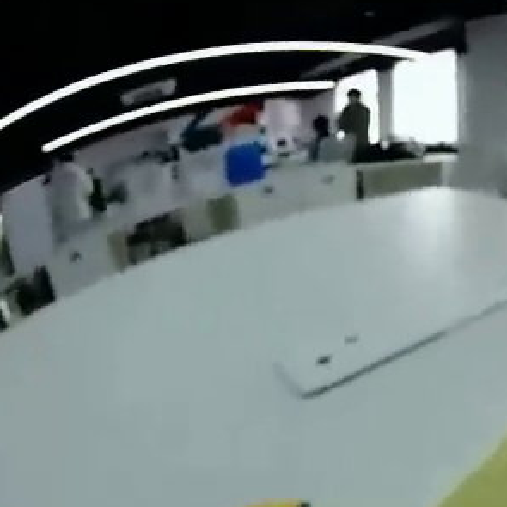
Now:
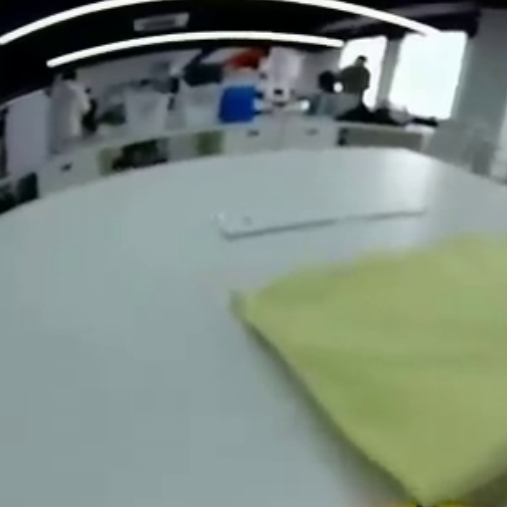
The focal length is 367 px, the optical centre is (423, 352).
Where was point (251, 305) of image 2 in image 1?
out of view
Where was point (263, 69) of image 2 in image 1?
[261, 123]
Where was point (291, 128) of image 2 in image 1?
[307, 178]
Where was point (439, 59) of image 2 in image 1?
[432, 82]
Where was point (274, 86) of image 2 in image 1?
[275, 138]
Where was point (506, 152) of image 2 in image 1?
out of view
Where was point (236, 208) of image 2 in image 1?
[291, 325]
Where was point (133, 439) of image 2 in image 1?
out of view
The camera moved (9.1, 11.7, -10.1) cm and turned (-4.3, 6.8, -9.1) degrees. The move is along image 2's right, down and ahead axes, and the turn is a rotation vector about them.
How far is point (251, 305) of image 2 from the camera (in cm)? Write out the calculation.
Match in image 1: out of view, so can't triangulate
Estimated depth ≈ 23.9 cm
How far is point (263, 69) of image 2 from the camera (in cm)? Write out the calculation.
Match in image 1: (261, 123)
Lens distortion: too large to triangulate
Estimated depth ≈ 433.1 cm
